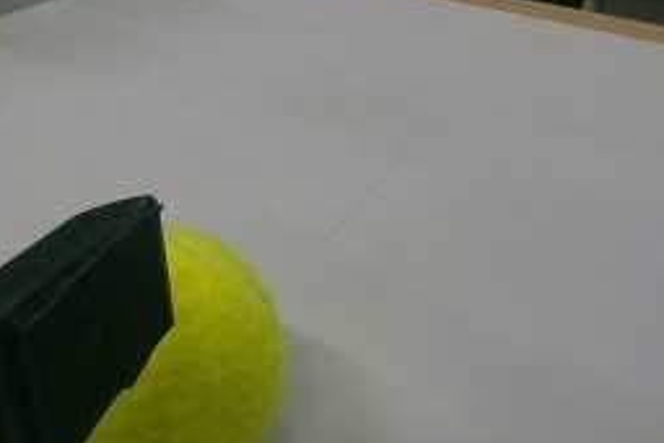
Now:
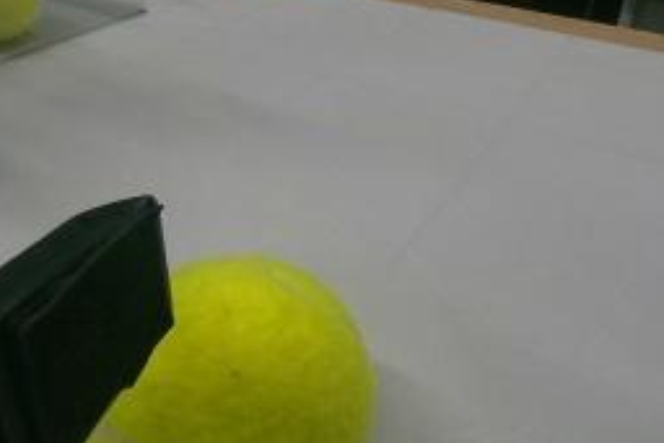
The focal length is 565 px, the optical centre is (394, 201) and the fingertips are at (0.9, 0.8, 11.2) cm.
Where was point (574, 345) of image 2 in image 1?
[508, 318]
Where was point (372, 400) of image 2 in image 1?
[280, 366]
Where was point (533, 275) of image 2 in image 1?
[470, 250]
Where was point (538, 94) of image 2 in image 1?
[485, 71]
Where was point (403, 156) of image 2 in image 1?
[344, 131]
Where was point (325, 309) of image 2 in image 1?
[230, 274]
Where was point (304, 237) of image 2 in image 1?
[237, 210]
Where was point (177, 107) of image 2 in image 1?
[115, 82]
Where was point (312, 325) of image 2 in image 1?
[212, 289]
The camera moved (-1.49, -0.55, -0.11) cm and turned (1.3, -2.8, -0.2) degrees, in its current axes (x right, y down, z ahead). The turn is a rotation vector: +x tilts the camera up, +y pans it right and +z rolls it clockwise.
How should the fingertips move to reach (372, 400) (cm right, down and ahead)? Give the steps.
Same point in image 1: (280, 366)
Lens distortion: small
With the camera's turn undone = (280, 366) rotated by (-1.3, 2.8, 0.2) degrees = (307, 378)
Parallax in x = 307 − 372 = -65 px
Pixels from centre = 307 − 394 = -87 px
Depth = (focal length × move right − pixels from centre × move ahead) / parallax = (565 × (-1.49) − (-87) × (-0.11)) / (-65) = (-841.85 − 9.57) / (-65) = -851.42 / (-65) = 13.1 cm
Right of the camera = (x − centre x) × depth / focal length = (372 − 394) × 13.1 / 565 = -0.5 cm
Down from the camera = (y − centre y) × depth / focal length = (400 − 201) × 13.1 / 565 = 4.6 cm
From the fingertips = (right, down, depth) − fingertips = (-0.5, 4.6, 13.1) − (0.9, 0.8, 11.2) = (-1.4, 3.8, 1.9) cm
Is that point where the fingertips would close? no
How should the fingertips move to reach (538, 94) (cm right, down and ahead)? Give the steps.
Same point in image 1: (485, 71)
Lens distortion: small
With the camera's turn undone = (485, 71) rotated by (-1.3, 2.8, 0.2) degrees = (513, 84)
Parallax in x = 513 − 538 = -25 px
Pixels from centre = 513 − 394 = 119 px
Depth = (focal length × move right − pixels from centre × move ahead) / parallax = (565 × (-1.49) − 119 × (-0.11)) / (-25) = (-841.85 − (-13.09)) / (-25) = -828.76 / (-25) = 33.2 cm
Right of the camera = (x − centre x) × depth / focal length = (538 − 394) × 33.2 / 565 = 8.5 cm
Down from the camera = (y − centre y) × depth / focal length = (94 − 201) × 33.2 / 565 = -6.3 cm
From the fingertips = (right, down, depth) − fingertips = (8.5, -6.3, 33.2) − (0.9, 0.8, 11.2) = (7.6, -7.1, 22.0) cm
Is that point where the fingertips would close? no
